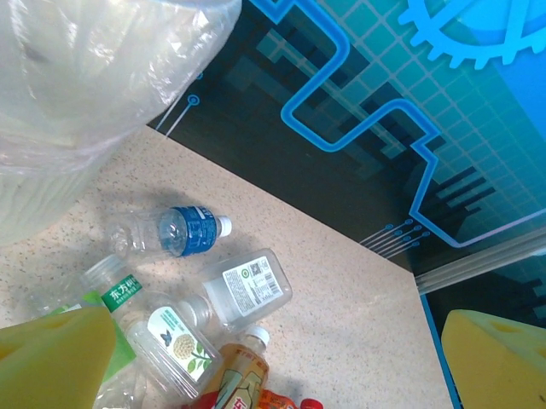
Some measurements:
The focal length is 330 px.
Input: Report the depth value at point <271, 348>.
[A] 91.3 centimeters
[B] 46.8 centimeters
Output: [B]
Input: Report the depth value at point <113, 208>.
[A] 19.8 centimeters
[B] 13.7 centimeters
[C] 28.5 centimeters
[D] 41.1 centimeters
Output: [D]
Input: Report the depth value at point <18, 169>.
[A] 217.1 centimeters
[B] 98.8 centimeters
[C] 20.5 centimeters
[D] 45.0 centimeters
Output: [C]
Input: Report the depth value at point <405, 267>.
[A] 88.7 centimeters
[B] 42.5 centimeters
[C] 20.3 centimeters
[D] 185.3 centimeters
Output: [A]
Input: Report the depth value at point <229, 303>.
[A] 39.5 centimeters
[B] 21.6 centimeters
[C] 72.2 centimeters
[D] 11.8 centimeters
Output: [A]
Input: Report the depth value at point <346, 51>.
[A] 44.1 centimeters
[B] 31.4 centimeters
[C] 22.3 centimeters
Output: [A]
